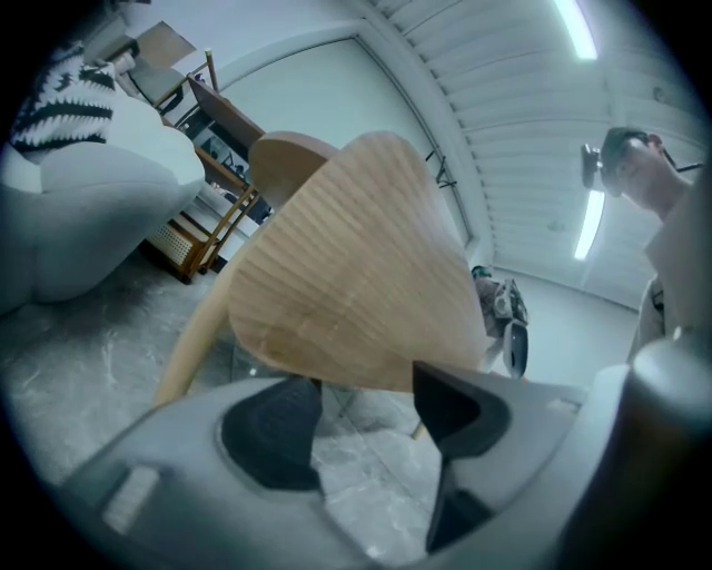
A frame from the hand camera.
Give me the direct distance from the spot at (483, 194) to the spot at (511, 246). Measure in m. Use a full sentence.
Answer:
Between the spot at (483, 194) and the spot at (511, 246), the distance is 1.26 meters.
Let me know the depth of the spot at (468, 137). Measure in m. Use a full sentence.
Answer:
The spot at (468, 137) has a depth from the camera of 1.62 meters.
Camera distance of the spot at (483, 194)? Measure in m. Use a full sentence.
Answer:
The depth of the spot at (483, 194) is 2.23 meters.
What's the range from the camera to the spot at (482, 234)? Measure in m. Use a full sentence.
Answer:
From the lens, the spot at (482, 234) is about 2.60 meters away.
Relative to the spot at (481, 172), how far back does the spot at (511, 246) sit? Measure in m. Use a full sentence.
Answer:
Compared with the spot at (481, 172), the spot at (511, 246) is farther from the lens by 0.70 meters.
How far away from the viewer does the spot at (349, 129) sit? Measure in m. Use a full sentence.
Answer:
Looking through the camera, the spot at (349, 129) is about 1.18 meters away.
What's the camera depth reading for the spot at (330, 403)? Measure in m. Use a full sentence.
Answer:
From the look of it, the spot at (330, 403) is 0.51 meters from the camera.
